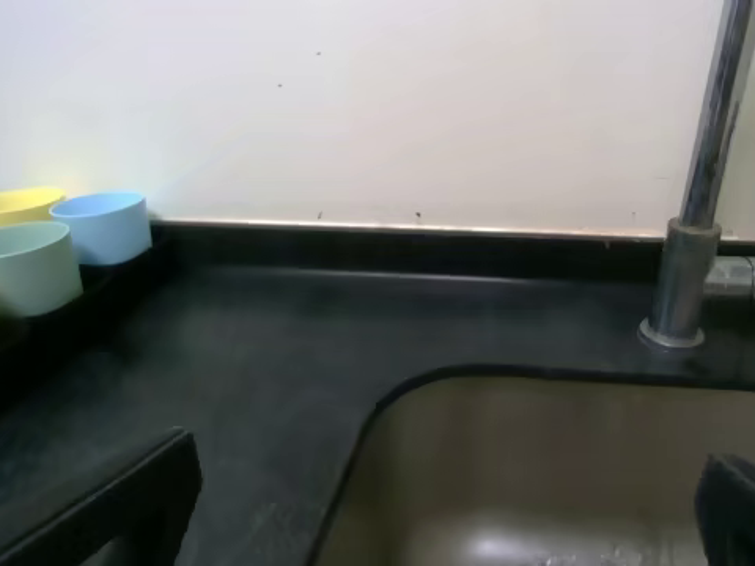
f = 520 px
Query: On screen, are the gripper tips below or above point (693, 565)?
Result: above
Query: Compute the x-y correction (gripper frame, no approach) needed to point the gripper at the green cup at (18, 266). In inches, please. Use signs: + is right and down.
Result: -12.6, 3.4
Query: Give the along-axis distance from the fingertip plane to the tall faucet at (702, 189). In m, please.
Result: 0.277
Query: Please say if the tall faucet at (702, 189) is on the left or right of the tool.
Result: right
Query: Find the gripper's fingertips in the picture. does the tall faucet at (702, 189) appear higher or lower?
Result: higher
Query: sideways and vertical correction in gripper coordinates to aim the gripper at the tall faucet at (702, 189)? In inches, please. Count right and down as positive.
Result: 6.7, 1.2
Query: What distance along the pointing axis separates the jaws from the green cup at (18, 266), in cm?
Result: 26.2
